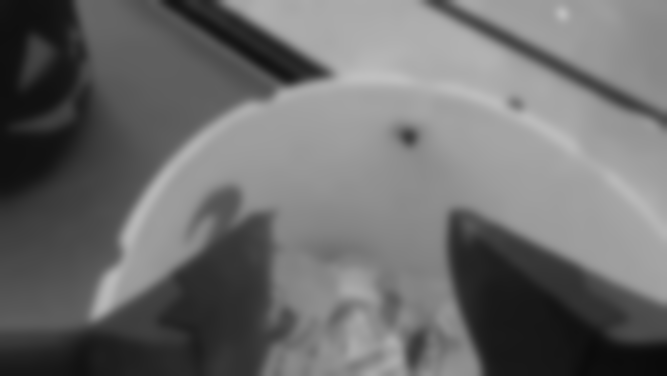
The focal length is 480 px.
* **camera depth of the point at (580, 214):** 16.8cm
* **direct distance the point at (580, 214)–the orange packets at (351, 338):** 11.7cm
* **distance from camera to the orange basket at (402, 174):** 21.6cm
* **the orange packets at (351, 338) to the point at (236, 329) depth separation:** 15.6cm
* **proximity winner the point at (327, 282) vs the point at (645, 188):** The point at (327, 282)
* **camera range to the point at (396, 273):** 26.5cm
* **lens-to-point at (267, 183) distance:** 20.3cm
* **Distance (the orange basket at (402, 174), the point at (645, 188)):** 151.7cm
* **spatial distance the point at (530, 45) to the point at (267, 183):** 172.8cm
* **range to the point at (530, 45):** 169.1cm
